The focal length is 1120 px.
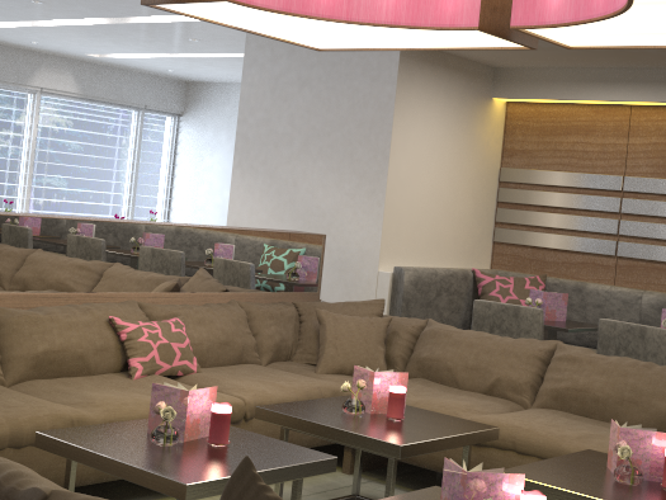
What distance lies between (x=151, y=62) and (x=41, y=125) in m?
1.47

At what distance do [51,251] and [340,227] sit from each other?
241cm

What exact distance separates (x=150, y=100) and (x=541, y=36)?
9893mm

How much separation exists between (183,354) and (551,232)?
3.33m

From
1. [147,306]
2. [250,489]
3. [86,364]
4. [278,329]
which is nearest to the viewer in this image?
[250,489]

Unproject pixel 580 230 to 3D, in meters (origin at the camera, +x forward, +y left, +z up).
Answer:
(7.22, -1.57, 0.13)

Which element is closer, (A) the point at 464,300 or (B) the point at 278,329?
(B) the point at 278,329

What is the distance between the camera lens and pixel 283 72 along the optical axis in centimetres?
711

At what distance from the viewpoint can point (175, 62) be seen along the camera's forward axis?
39.2 feet

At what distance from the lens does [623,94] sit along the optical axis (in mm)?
6872

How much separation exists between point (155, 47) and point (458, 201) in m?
4.65

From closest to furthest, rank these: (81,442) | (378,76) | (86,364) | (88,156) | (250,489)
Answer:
(250,489), (81,442), (86,364), (378,76), (88,156)

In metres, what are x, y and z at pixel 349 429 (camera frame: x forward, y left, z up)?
(3.97, -0.06, -0.62)

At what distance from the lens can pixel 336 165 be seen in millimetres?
6825

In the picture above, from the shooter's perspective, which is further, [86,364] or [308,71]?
[308,71]

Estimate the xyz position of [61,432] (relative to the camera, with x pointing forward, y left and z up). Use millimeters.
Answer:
(3448, 831, -556)

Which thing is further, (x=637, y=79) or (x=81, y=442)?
(x=637, y=79)

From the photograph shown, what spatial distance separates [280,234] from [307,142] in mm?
1229

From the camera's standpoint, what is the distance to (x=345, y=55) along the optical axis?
22.3 feet

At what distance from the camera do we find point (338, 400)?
4520mm

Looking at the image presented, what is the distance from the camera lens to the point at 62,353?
4.36 meters

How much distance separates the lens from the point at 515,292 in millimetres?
7004

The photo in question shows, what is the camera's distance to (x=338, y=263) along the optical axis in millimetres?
6800
